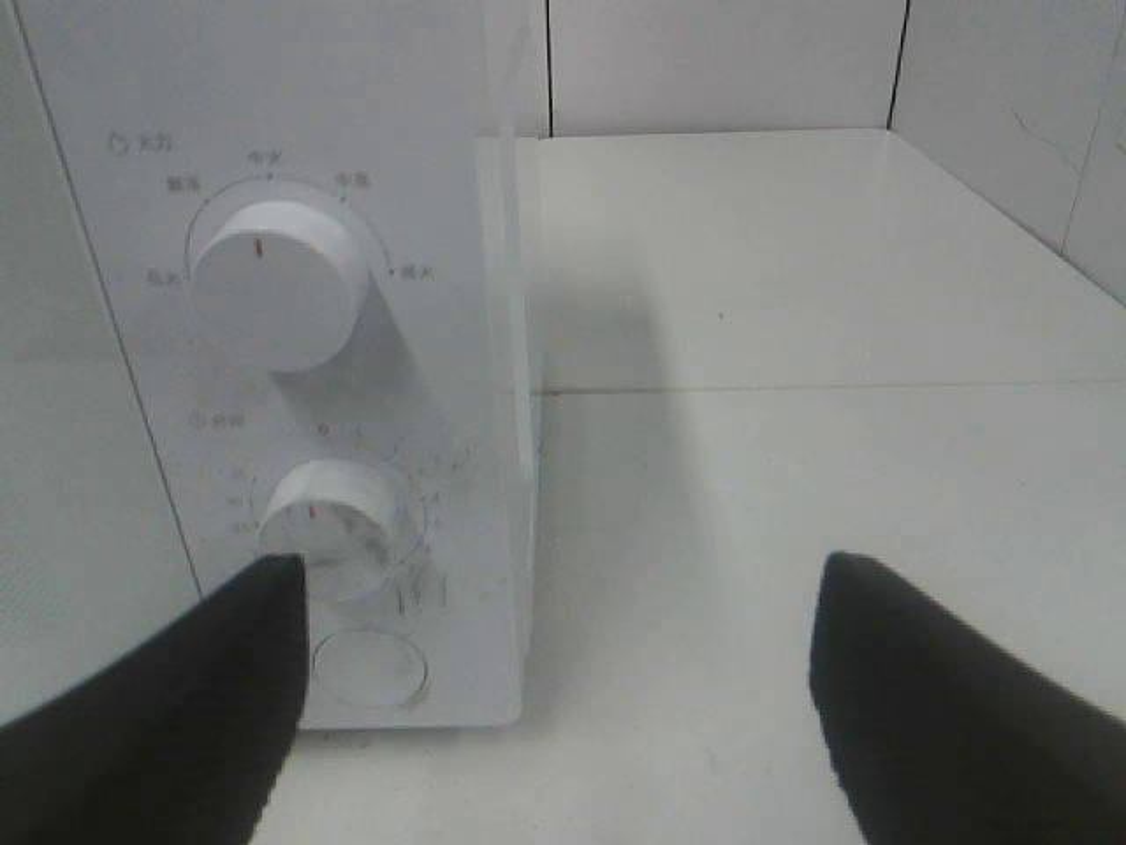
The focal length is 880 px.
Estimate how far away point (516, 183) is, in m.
0.290
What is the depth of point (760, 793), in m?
0.293
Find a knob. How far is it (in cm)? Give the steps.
Location: (284, 277)
Endpoints: (246, 365), (308, 204)
Size in the image = √((308 - 246)² + (365 - 204)²) = 173 px
Actual size ≈ 4.0 cm
Depth = focal length × actual size / size in the image = 880 × 4.0 / 173 = 20.3 cm
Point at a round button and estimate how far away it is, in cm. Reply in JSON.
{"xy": [370, 668], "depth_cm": 28.0}
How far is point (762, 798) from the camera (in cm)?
29.2
